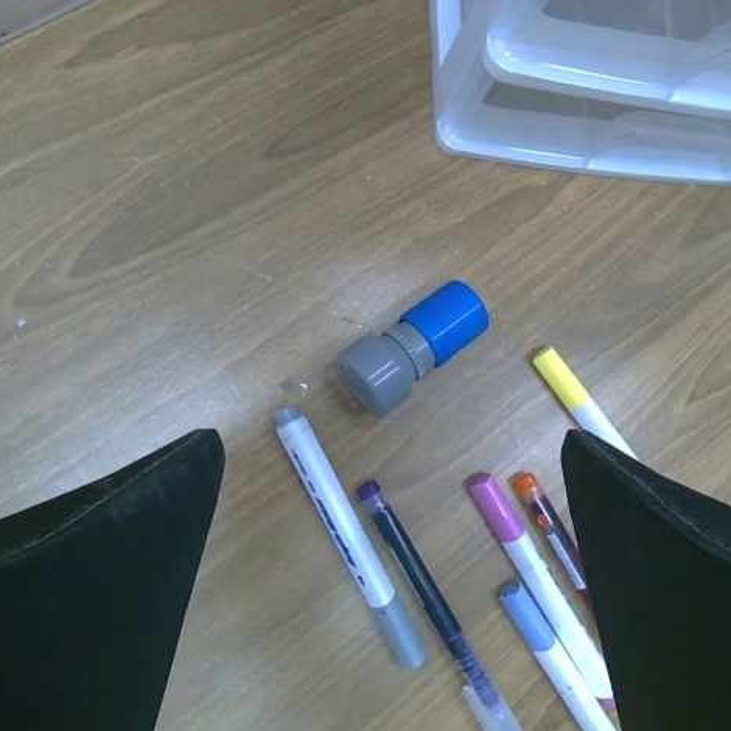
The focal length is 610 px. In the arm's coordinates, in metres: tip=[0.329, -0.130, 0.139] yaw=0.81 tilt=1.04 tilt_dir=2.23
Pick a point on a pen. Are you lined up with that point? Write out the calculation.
Pen: pixel (296, 434)
Spot straight below the gripper: (334, 452)
Offset right in the picture ~ -0.016 m
Offset up in the picture ~ 0.007 m
Picture right, in the arm's axes = (cos(yaw), sin(yaw)) = (cos(0.81), sin(0.81)) = (0.689, 0.724)
Picture up, in the arm's axes = (-sin(yaw), cos(yaw)) = (-0.724, 0.689)
Move = offset right * picture right + offset up * picture up = -0.016 * (0.689, 0.724) + 0.007 * (-0.724, 0.689) = (-0.016, -0.007) m
Goal = tip + move = (0.329, -0.130) + (-0.016, -0.007) = (0.313, -0.137) m
Distance to move = sqrt((-0.016)**2 + (-0.007)**2) = 0.017 m
Lined up (within 0.02 m)? 0.017 < 0.02, so yes
